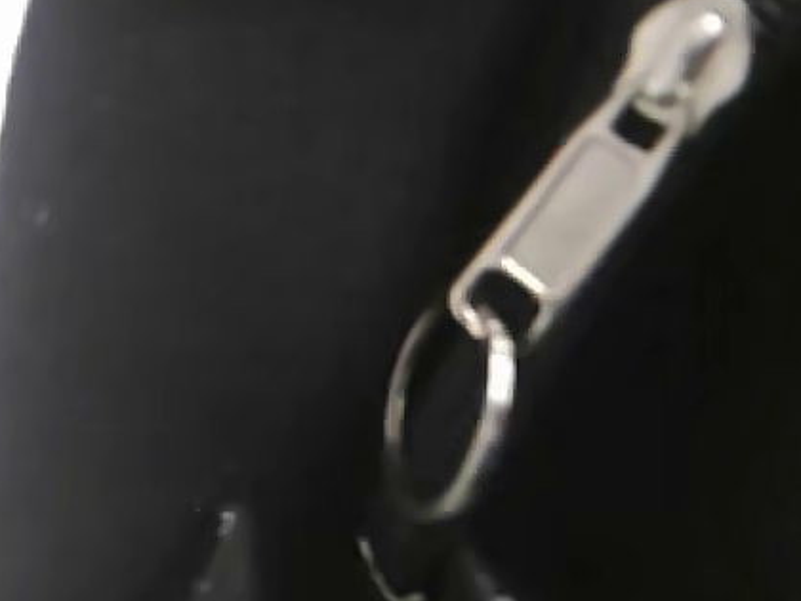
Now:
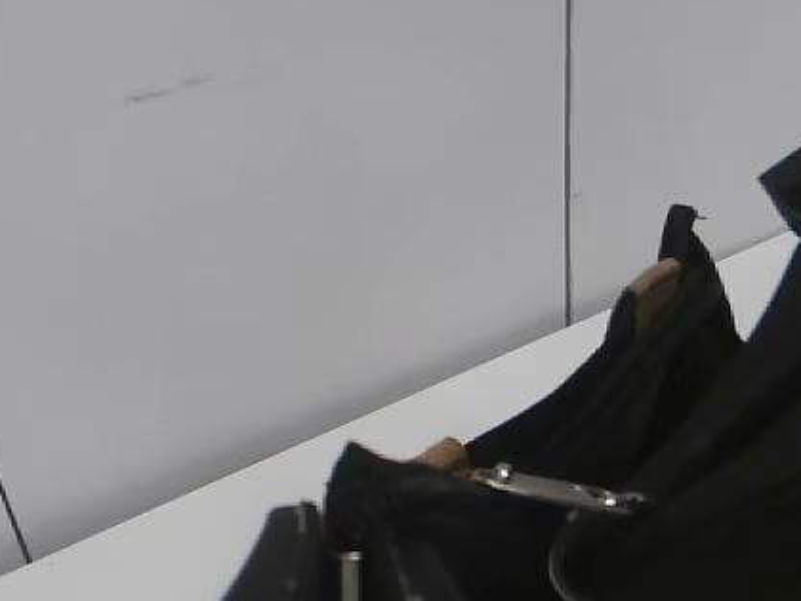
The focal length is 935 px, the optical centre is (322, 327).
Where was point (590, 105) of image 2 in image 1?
out of view
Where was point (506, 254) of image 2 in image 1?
out of view
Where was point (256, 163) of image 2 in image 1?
out of view
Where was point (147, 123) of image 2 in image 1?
out of view
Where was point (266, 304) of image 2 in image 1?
out of view
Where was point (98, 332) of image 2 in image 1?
out of view
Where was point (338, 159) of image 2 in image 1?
out of view
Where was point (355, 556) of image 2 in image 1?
on the gripper
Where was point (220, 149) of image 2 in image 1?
out of view
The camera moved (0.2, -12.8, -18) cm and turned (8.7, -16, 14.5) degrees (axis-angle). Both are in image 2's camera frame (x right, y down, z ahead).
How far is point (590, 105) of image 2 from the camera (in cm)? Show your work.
Match in image 1: out of view, so can't triangulate
Estimated depth ≈ 58.1 cm
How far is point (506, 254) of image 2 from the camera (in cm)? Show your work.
Match in image 1: out of view, so can't triangulate
Estimated depth ≈ 60.5 cm
